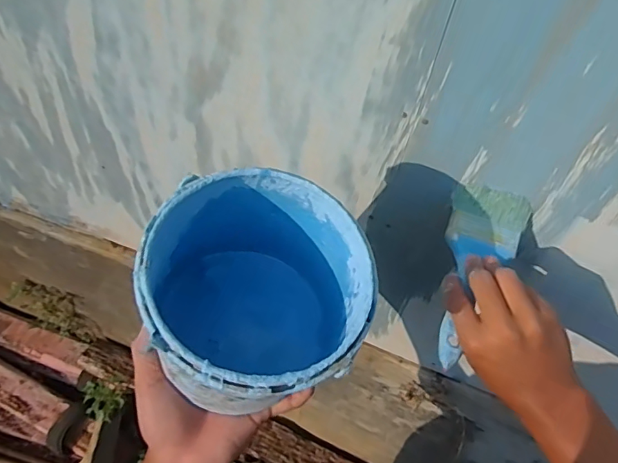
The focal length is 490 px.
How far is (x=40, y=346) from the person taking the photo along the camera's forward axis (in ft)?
4.670

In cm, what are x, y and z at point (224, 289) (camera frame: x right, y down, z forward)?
(-7.9, 5.4, 45.2)

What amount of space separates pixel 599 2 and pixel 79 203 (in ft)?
2.637

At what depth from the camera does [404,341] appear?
811mm

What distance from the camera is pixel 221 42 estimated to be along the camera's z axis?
0.482 meters

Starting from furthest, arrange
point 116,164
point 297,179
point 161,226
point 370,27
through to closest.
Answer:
point 116,164 → point 370,27 → point 297,179 → point 161,226

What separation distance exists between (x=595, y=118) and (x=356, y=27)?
213 mm

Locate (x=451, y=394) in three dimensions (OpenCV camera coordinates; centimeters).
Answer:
(23.8, 27.3, 81.1)

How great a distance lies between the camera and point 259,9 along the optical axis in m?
0.439

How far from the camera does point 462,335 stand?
41.3cm

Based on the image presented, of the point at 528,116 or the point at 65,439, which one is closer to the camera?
the point at 528,116

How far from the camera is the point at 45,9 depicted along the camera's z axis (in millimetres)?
544

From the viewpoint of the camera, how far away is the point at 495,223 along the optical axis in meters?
0.494

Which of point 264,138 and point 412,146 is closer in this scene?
point 412,146

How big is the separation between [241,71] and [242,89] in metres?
0.022

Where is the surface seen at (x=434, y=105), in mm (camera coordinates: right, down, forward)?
(116, -116, 446)

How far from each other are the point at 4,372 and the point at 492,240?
1.469 m

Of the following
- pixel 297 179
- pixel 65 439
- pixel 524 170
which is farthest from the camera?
pixel 65 439

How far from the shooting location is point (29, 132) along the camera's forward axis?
2.473 ft

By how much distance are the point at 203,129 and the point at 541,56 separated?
0.373m

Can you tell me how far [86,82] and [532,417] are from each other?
61.2 cm

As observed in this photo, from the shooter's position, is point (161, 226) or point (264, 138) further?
point (264, 138)

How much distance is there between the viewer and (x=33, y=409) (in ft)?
4.362
